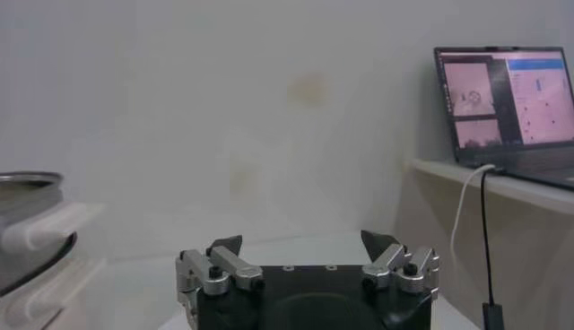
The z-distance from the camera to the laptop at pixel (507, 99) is 0.661 m.
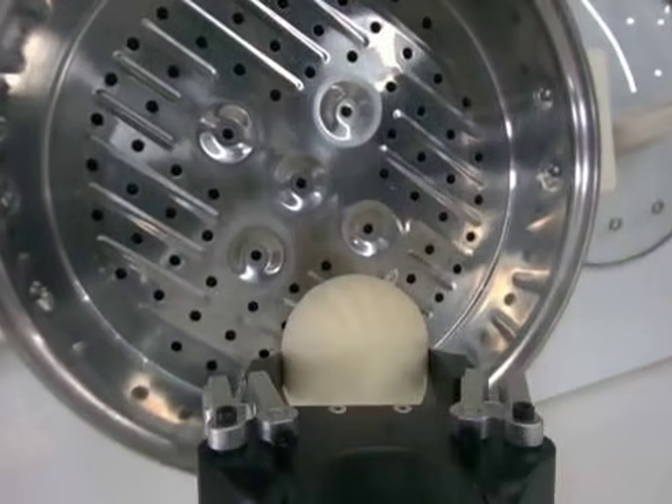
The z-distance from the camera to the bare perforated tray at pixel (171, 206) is 0.265 m.
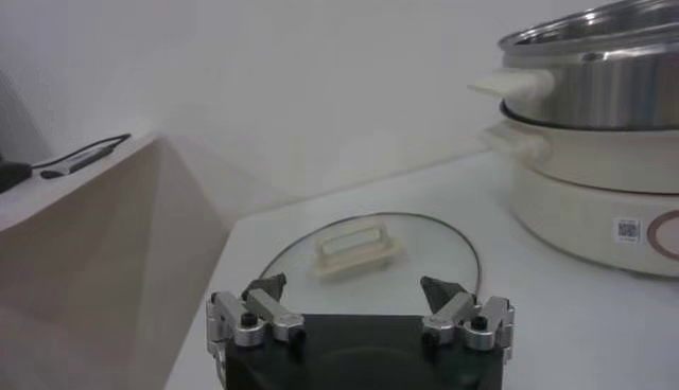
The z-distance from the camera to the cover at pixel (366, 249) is 0.417 m.
